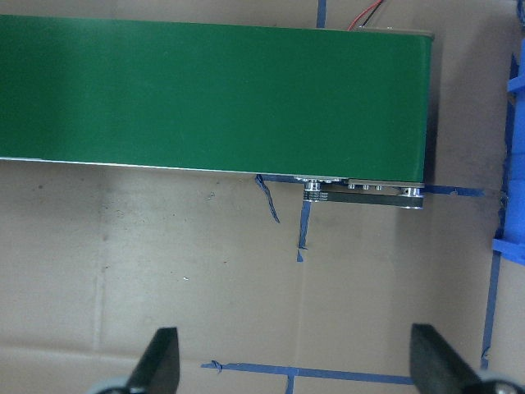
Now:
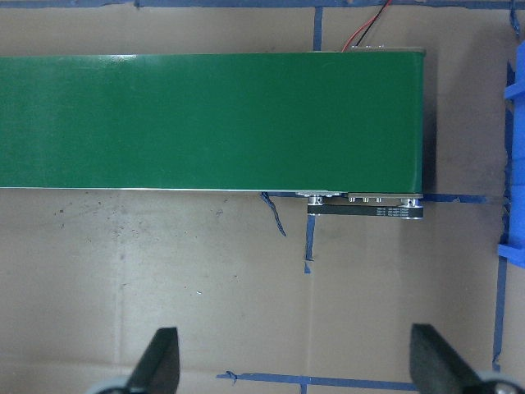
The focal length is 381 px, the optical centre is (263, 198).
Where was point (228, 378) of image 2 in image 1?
[213, 368]
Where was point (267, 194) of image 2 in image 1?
[261, 178]
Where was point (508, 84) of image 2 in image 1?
[511, 76]
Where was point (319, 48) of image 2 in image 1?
[323, 26]
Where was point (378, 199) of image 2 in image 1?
[378, 187]
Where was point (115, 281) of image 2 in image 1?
[96, 263]
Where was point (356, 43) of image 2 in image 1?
[363, 24]
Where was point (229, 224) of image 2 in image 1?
[220, 208]
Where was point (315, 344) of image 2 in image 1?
[304, 334]
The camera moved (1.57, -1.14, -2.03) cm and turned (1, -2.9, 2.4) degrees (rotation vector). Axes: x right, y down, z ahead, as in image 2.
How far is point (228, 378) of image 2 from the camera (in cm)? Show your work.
In image 1: (213, 368)
Lens distortion: small
Without the rotation = (213, 368) rotated by (-1, 2.9, -2.4) degrees = (239, 377)
Parallax in x = 239 - 228 = 11 px
Pixels from centre = 239 - 263 = -24 px
Depth = (focal length · move right - pixels from centre · move ahead) / parallax = (381 · 1.57 - (-24) · (-2.03)) / 11 = (598.17 - 48.72) / 11 = 549.45 / 11 = 50.0 cm
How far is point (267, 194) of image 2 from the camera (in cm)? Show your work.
In image 1: (261, 178)
Lens distortion: small
Without the rotation = (261, 178) rotated by (-1, 2.9, -2.4) degrees = (280, 184)
Parallax in x = 280 - 267 = 13 px
Pixels from centre = 280 - 263 = 17 px
Depth = (focal length · move right - pixels from centre · move ahead) / parallax = (381 · 1.57 - 17 · (-2.03)) / 13 = (598.17 - (-34.51)) / 13 = 632.68 / 13 = 48.7 cm
